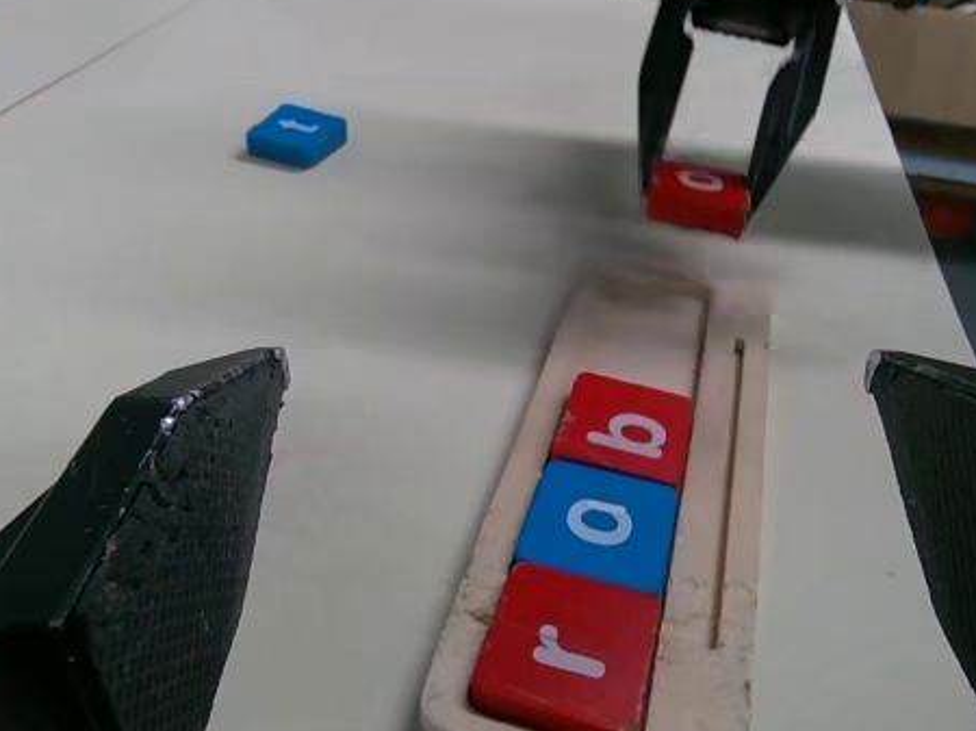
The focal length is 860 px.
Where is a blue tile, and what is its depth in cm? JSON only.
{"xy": [599, 526], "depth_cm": 18.8}
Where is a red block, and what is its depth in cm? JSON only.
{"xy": [567, 660], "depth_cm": 16.1}
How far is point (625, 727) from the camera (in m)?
0.151
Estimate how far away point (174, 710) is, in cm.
6.9
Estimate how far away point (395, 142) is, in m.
0.359
